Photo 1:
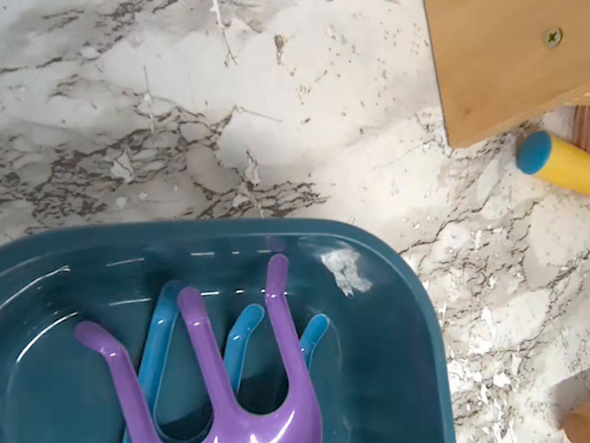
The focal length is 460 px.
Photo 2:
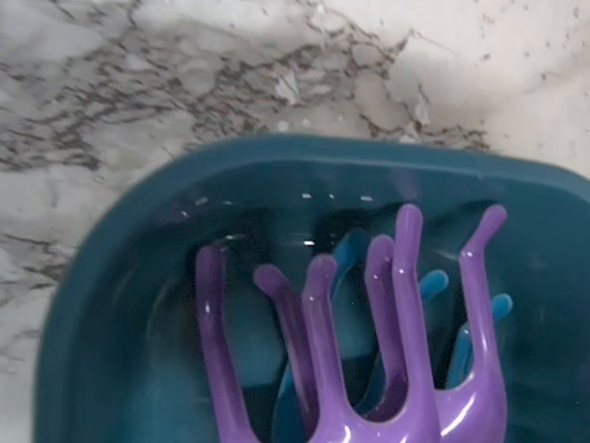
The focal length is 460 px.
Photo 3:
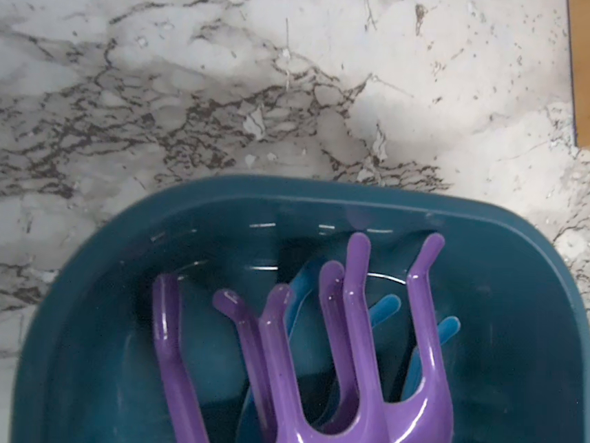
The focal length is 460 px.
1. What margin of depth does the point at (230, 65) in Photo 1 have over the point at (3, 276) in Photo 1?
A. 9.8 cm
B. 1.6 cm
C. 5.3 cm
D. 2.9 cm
A
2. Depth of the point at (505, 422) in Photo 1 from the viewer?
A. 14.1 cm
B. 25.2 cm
B
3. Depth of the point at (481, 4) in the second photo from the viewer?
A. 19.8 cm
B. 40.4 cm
A
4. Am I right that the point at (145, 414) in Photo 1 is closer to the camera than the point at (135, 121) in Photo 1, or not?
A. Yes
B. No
A
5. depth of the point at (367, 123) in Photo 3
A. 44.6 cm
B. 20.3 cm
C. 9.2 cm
B
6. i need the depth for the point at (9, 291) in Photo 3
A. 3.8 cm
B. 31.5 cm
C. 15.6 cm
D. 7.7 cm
C
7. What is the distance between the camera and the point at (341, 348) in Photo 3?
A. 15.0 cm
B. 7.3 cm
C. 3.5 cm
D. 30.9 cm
A
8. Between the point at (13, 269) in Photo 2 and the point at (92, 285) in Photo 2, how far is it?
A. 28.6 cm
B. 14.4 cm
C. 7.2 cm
C
